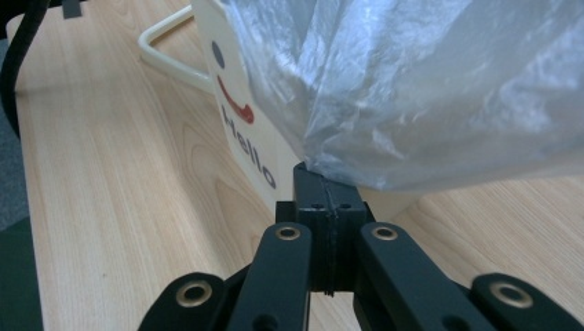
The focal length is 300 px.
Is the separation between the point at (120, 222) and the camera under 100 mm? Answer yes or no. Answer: No.
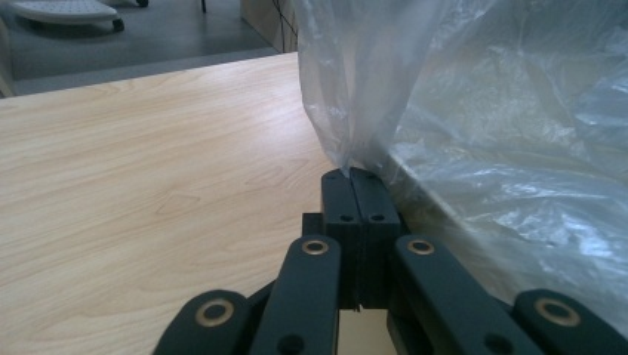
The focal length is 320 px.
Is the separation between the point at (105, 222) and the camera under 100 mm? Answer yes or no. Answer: No.
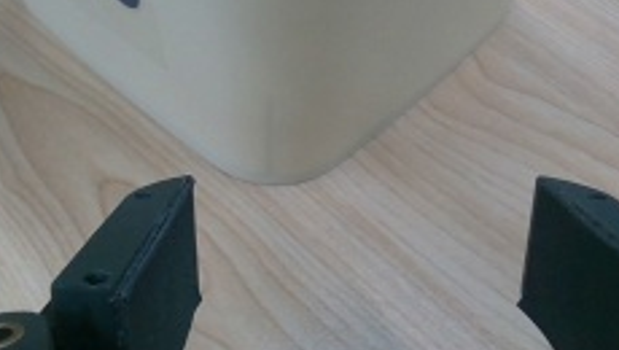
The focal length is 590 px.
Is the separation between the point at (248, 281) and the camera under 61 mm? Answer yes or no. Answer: No.
